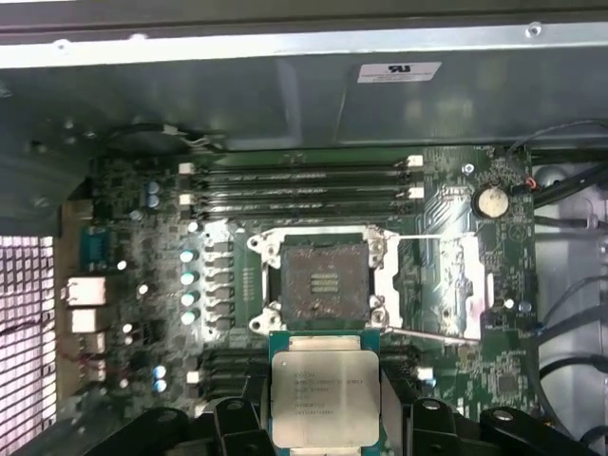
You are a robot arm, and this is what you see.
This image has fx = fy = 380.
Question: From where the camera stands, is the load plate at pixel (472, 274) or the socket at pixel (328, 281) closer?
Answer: Going with the load plate.

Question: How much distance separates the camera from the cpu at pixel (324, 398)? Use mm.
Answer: Close to 150mm.

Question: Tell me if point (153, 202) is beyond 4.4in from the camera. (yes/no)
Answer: yes

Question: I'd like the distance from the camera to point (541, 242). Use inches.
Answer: Somewhere near 10in.

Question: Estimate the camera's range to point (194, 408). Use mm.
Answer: Roughly 246mm.

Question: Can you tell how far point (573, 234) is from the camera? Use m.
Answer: Point (573, 234) sits about 0.27m away.

